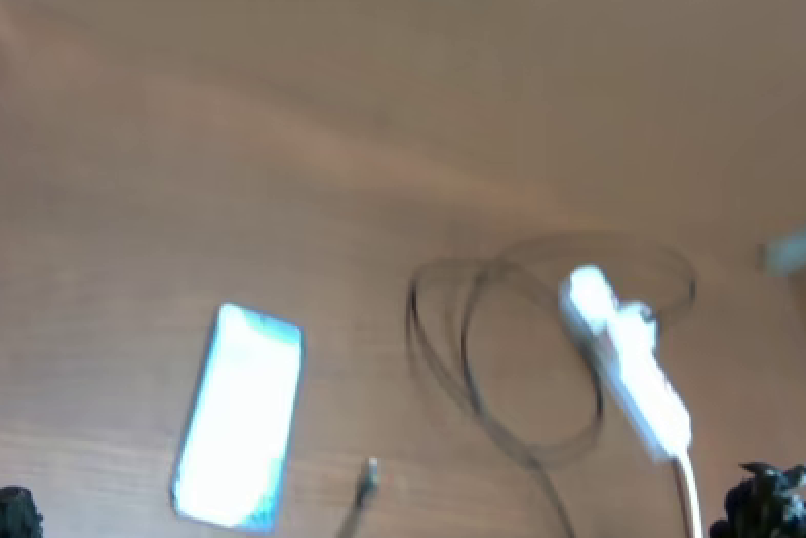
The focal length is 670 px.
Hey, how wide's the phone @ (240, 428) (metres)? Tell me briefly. The true width of the phone @ (240, 428) is 0.075 m.
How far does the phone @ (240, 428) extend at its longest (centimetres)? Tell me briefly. The longest side of the phone @ (240, 428) is approximately 16.7 cm.
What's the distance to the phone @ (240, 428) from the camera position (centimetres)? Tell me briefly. Measured from the camera, the phone @ (240, 428) is 50.1 cm away.
